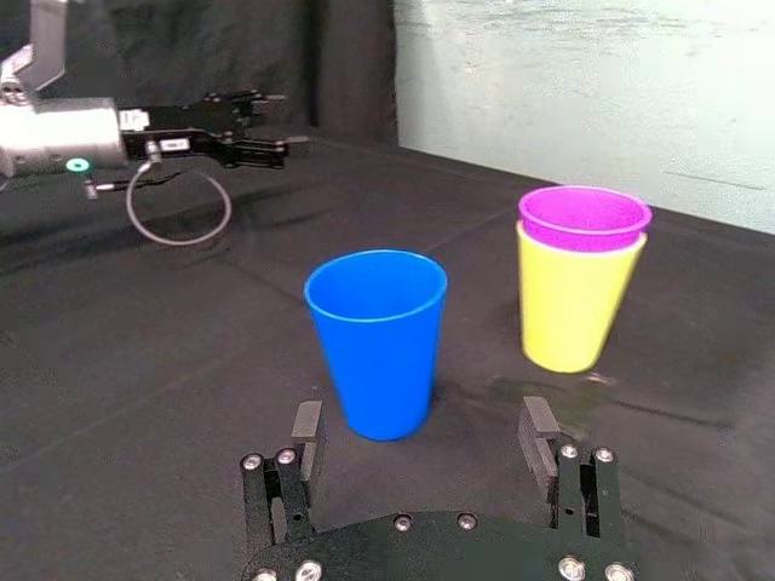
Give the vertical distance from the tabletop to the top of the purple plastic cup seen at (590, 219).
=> about 94 mm
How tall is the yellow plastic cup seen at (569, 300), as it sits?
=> about 81 mm
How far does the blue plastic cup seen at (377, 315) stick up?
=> about 82 mm
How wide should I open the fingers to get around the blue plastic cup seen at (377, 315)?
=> about 55 mm
